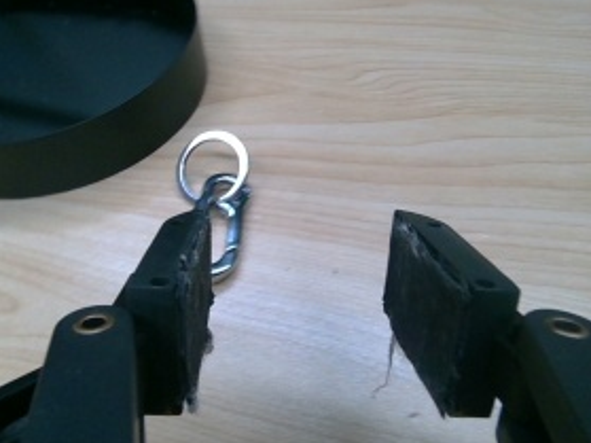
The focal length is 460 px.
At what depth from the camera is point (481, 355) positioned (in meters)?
0.076

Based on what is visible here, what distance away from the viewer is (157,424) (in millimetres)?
130

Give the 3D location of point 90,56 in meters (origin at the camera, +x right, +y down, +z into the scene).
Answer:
(-0.112, -0.090, 0.245)

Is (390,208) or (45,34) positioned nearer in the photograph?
(390,208)

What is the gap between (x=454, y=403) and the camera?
0.259 ft

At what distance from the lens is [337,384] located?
0.138 meters

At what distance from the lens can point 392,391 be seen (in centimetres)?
13.7

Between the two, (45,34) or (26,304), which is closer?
(26,304)

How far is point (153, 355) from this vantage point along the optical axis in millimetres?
75

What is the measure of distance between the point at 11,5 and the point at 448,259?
1.027ft

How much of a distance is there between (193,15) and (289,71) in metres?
0.054

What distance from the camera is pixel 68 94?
224mm

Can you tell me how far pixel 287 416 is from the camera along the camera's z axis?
132 millimetres

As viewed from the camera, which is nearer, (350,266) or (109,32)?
(350,266)

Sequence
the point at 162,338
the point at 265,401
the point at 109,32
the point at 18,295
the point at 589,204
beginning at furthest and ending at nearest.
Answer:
the point at 109,32 > the point at 589,204 > the point at 18,295 > the point at 265,401 > the point at 162,338

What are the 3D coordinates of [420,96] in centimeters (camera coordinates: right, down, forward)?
(5.8, -5.8, 22.1)

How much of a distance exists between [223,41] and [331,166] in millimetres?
112

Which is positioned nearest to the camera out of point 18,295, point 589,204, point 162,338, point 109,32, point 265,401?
point 162,338

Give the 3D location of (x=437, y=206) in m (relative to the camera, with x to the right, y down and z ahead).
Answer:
(0.053, -0.006, 0.179)

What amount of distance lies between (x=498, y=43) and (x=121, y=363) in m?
0.252

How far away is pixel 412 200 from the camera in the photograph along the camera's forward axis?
181mm

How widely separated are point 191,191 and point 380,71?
0.381 ft

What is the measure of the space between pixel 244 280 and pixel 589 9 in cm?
24.8
